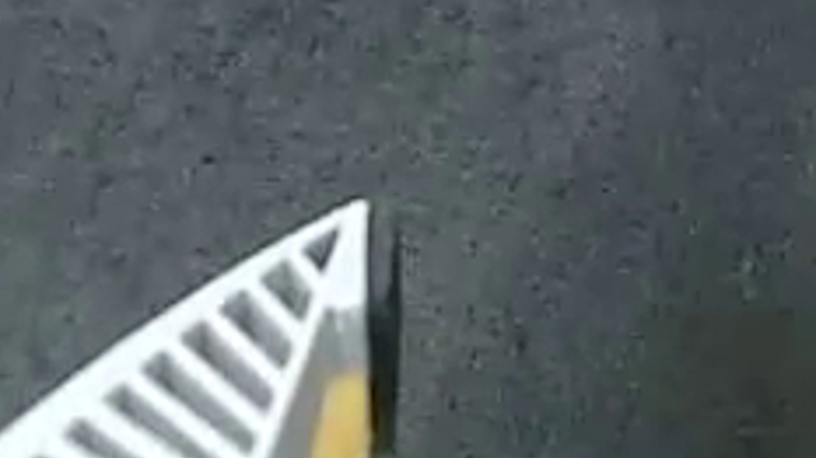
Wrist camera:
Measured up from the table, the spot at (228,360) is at 7 cm.
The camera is 18 cm above the table.
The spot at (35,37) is 0 cm above the table.
